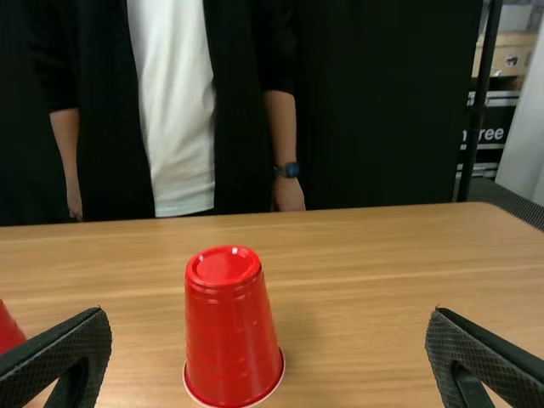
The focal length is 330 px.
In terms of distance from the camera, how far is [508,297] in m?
0.394

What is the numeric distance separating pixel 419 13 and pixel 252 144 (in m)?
0.527

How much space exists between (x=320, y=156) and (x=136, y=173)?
0.450 meters

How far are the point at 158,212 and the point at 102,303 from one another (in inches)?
12.05

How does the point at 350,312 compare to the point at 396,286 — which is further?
the point at 396,286

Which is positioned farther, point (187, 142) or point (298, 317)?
point (187, 142)

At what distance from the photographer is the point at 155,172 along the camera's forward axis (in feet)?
2.161

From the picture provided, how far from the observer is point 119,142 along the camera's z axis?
2.074 ft

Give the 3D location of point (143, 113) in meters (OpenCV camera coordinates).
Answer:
(-0.232, -0.174, 0.619)

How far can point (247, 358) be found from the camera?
0.881ft

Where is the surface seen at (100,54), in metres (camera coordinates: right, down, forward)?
(-0.295, -0.269, 0.581)

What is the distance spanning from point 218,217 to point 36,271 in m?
0.306

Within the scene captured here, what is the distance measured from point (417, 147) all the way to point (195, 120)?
2.003 ft

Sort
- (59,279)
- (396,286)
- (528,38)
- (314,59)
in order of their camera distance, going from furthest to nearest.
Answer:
(528,38) > (314,59) > (59,279) > (396,286)

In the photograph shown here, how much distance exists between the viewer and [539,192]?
1983 mm

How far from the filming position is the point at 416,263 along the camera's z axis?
471 millimetres

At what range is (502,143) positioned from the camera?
7.254ft

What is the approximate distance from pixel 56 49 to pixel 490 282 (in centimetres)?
84.2

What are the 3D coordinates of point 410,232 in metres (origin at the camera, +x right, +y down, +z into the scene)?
(0.242, 0.046, 0.555)

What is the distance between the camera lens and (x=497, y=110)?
216.9 cm

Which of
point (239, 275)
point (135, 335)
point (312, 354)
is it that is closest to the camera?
point (239, 275)

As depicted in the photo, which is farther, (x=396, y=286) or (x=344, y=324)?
(x=396, y=286)

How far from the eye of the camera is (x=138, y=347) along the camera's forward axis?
1.130 ft
